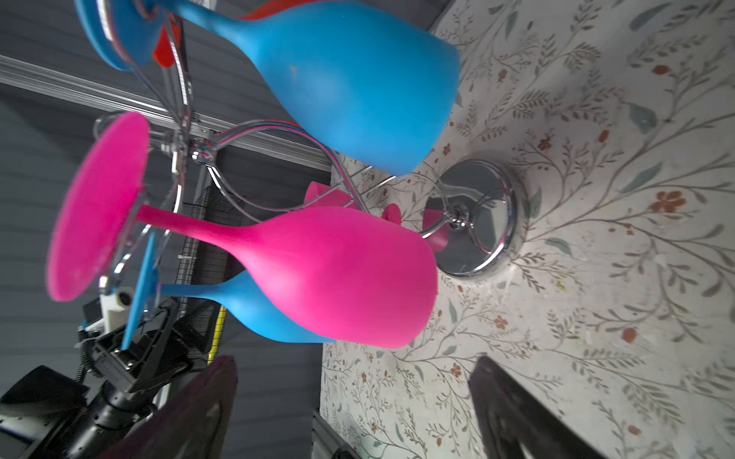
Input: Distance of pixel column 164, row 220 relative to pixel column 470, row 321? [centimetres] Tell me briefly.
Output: Going straight from pixel column 470, row 321 to pixel column 164, row 220 covers 32.0 cm.
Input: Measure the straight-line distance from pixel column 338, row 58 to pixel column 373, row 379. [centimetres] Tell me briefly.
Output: The real-world distance between pixel column 338, row 58 and pixel column 373, row 379 is approximately 49.4 cm.
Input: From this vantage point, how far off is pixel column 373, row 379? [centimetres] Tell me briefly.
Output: Pixel column 373, row 379 lies at roughly 47.9 cm from the camera.
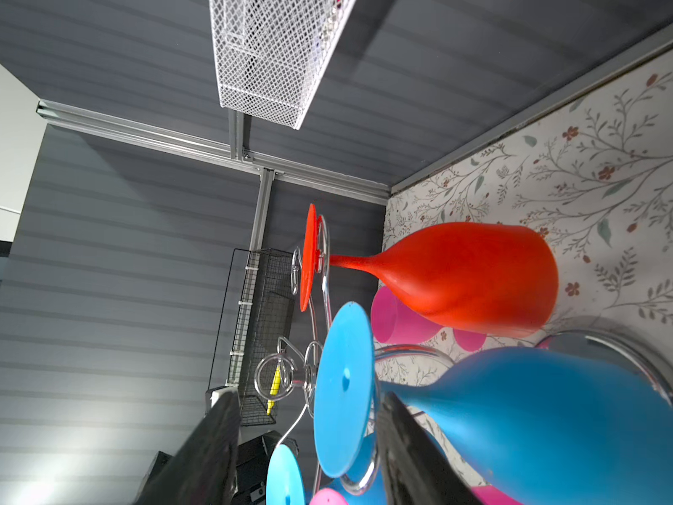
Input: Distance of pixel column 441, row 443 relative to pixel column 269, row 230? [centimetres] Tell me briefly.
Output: Going straight from pixel column 269, row 230 to pixel column 441, row 443 covers 60.2 cm.
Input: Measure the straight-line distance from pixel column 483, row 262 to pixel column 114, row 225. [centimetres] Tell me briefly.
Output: The real-world distance between pixel column 483, row 262 and pixel column 114, row 225 is approximately 82.5 cm.
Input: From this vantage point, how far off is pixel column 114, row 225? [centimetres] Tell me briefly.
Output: Pixel column 114, row 225 lies at roughly 67.6 cm from the camera.
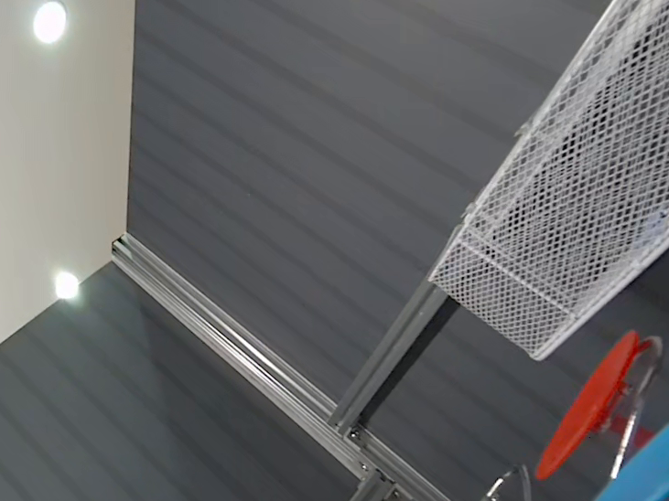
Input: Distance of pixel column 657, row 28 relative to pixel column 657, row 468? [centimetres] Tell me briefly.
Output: Going straight from pixel column 657, row 468 to pixel column 657, row 28 covers 33.7 cm.
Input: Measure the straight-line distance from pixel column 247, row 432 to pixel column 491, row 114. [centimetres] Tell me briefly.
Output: The real-world distance between pixel column 247, row 432 and pixel column 491, row 114 is approximately 53.8 cm.
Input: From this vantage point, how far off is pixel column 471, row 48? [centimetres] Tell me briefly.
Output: Pixel column 471, row 48 lies at roughly 60.7 cm from the camera.
